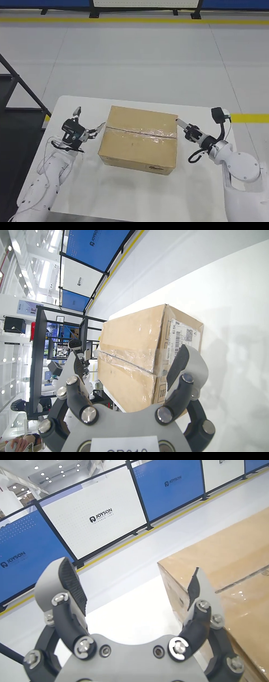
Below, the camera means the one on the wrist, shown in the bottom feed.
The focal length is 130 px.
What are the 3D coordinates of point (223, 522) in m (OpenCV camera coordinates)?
(1.180, -0.639, 1.635)

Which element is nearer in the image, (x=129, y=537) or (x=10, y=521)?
(x=10, y=521)

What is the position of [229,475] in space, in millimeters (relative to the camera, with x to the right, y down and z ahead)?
(1996, -2001, 2444)

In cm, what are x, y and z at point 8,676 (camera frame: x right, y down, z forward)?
(-102.7, 86.8, 96.8)

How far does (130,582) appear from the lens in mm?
1422

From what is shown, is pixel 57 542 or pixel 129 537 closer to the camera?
pixel 57 542

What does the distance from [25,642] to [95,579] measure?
3.104ft

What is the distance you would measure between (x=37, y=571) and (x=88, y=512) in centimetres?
123.1

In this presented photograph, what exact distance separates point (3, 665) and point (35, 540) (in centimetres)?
149.2

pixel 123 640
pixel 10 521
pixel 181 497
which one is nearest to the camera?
pixel 123 640

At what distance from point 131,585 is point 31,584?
69.57 inches

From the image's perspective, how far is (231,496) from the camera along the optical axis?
2.19m

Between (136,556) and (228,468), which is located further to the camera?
(228,468)

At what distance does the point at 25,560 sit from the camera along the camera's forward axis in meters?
1.83

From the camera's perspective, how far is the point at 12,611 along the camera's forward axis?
1748 mm

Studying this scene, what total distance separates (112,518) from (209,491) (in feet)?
6.86

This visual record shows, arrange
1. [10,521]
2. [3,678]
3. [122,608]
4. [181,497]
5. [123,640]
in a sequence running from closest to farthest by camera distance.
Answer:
[123,640] → [122,608] → [3,678] → [10,521] → [181,497]

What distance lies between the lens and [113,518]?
2.04m

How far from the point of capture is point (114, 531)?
2147 mm

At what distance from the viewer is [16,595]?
6.478 ft

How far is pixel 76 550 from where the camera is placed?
204.7 cm

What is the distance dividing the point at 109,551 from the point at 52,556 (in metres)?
0.92

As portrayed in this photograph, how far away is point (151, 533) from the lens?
220.5 cm
